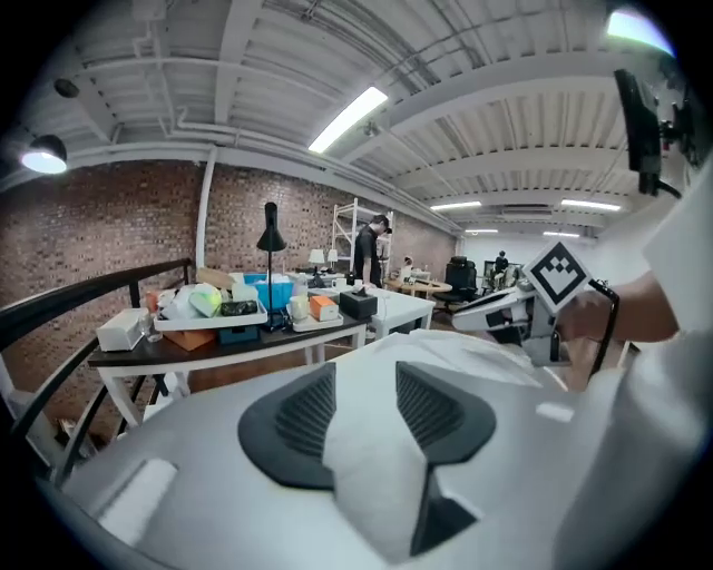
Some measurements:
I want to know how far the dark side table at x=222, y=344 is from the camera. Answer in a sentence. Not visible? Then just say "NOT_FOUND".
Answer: I'd say 46cm.
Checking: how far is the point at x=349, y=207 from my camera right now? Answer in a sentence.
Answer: It's 274cm away.
